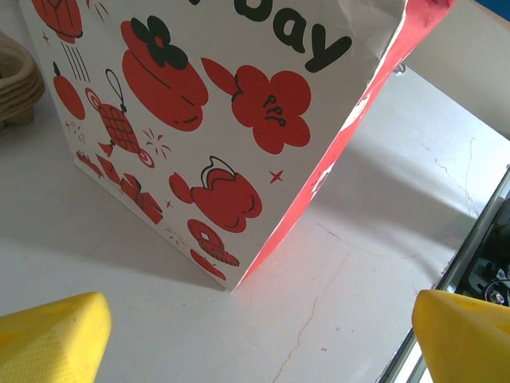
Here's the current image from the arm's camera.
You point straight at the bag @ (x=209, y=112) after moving 2.5 centimetres to the left and 4.0 centimetres up.
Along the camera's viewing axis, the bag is 15.5 centimetres out.
